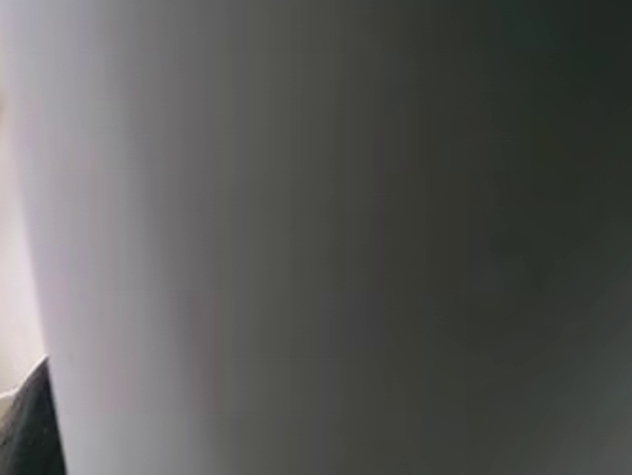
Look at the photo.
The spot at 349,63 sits 42 mm from the camera.
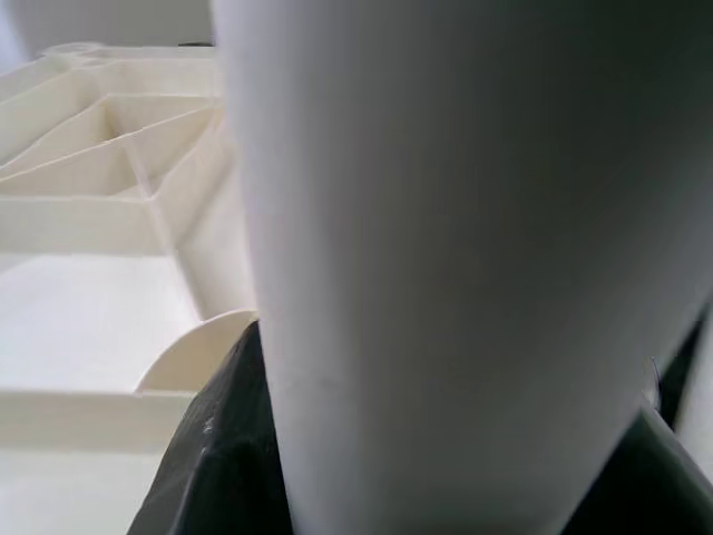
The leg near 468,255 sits 49 mm from the camera.
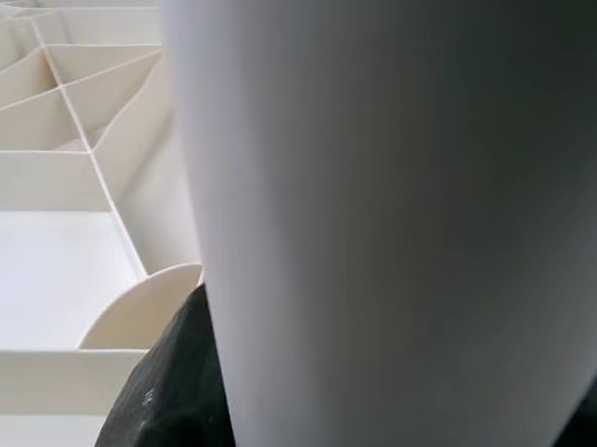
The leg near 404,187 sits 45 mm from the camera.
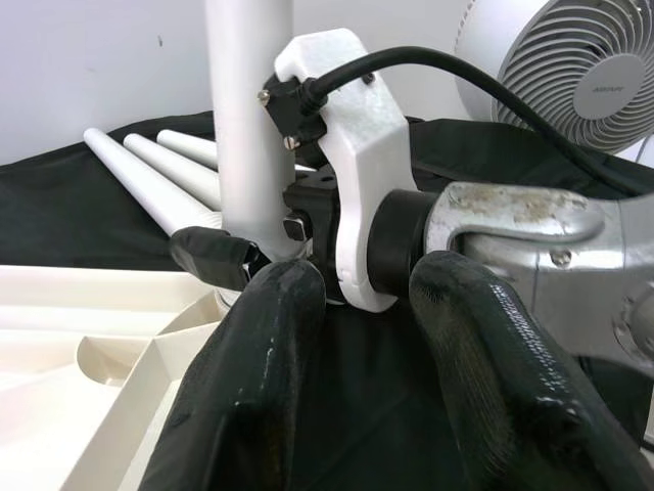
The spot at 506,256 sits 141 mm from the camera.
